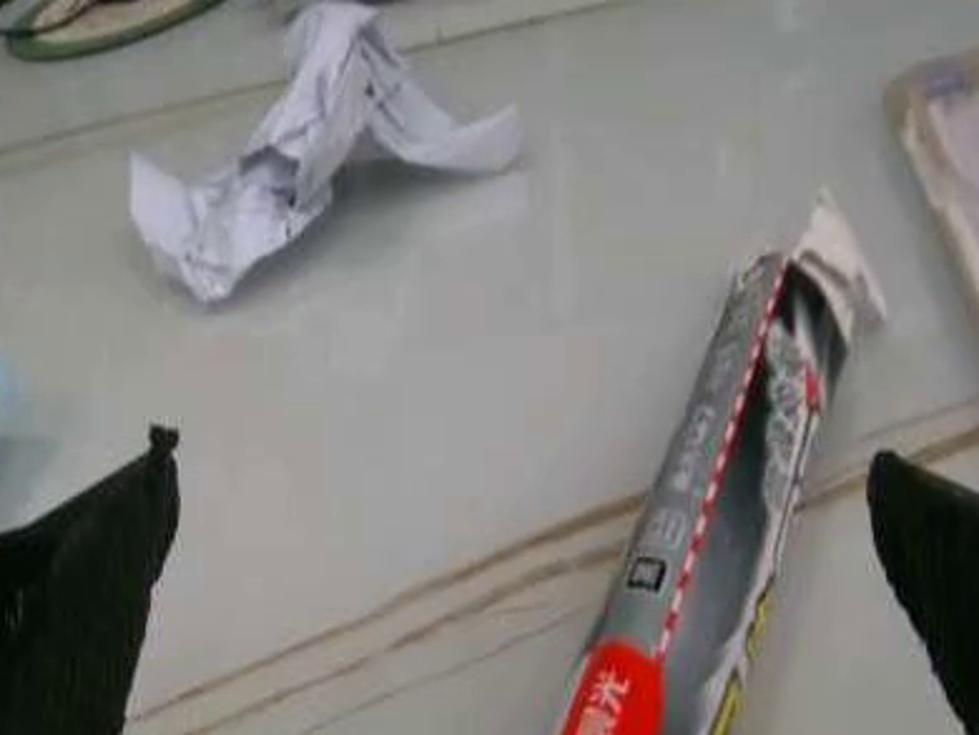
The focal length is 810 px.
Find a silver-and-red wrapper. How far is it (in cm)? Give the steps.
Location: (684, 658)
Edges: (612, 590), (754, 646)
Apparent size = √((754 − 612)² + (646 − 590)²) = 153 px
Physical size ≈ 3.1 cm
Distance = focal length × physical size / apparent size = 810 × 3.1 / 153 = 16.4 cm
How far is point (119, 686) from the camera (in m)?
0.101
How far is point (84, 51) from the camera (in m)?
0.565
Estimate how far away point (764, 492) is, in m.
0.178
